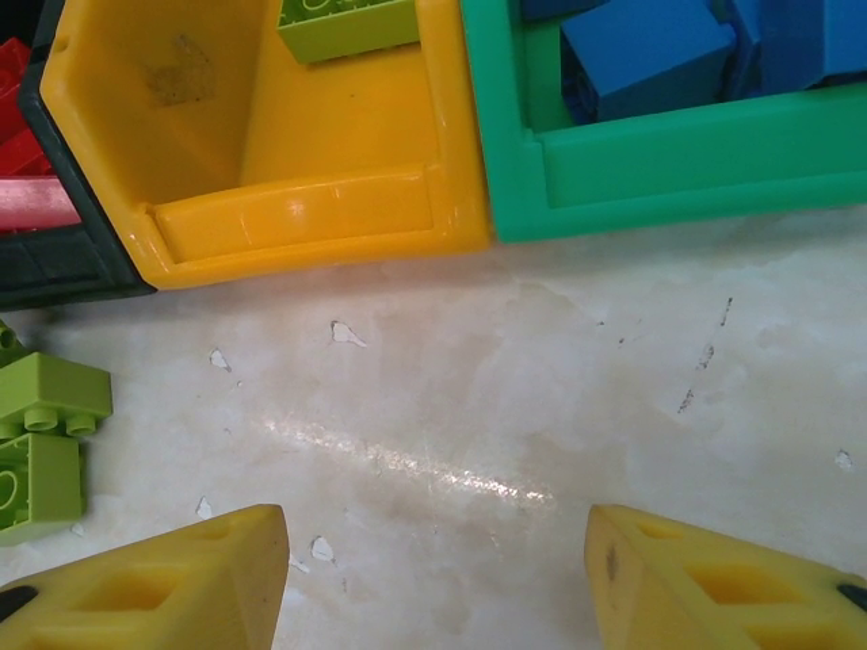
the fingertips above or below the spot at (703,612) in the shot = above
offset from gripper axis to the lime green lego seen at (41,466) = 14 cm left; 5 cm down
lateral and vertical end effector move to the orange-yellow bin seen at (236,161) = 8 cm left; 4 cm up
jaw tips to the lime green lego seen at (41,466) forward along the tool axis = 8 cm
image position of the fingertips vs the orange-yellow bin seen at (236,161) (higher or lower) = lower
